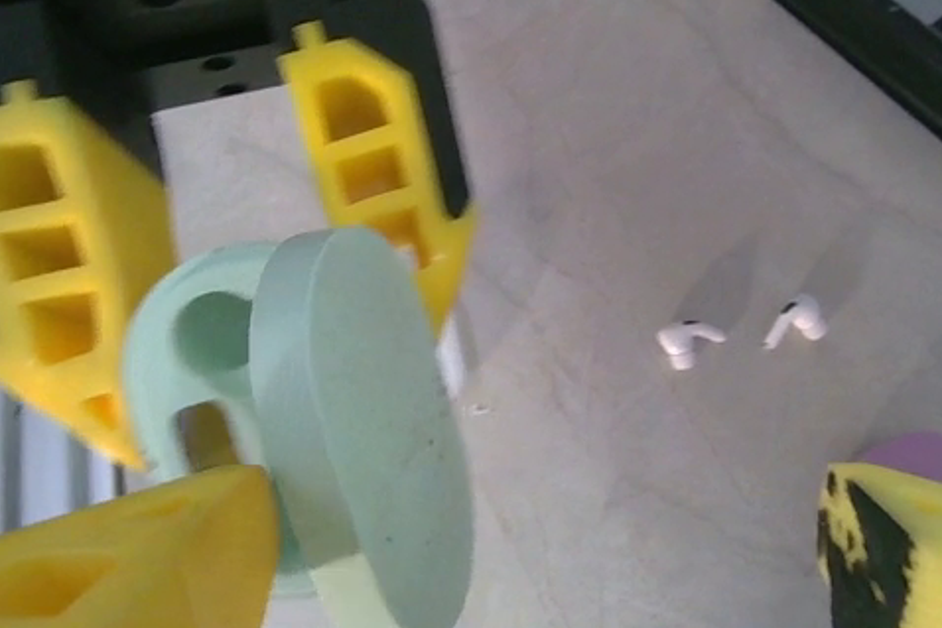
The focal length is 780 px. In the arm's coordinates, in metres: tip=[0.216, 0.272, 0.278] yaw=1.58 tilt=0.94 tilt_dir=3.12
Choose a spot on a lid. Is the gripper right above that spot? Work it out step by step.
Lid: at (357, 451)
Where the gripper would land: (517, 586)
Offset right in the picture ≈ -0.023 m
Offset up in the picture ≈ 0.006 m
Picture right, in the arm's axes = (cos(yaw), sin(yaw)) = (cos(1.58), sin(1.58)) = (-0.009, 1.000)
Picture up, in the arm's axes = (-sin(yaw), cos(yaw)) = (-1.000, -0.009)
Move = offset right * picture right + offset up * picture up = -0.023 * (-0.009, 1.000) + 0.006 * (-1.000, -0.009) = (-0.006, -0.023) m
Target = tip + move = (0.216, 0.272) + (-0.006, -0.023) = (0.210, 0.249) m
Distance to move = sqrt((-0.006)^2 + (-0.023)^2) = 0.024 m
Lined up (within 0.02 m)? 0.024 >= 0.02, so no
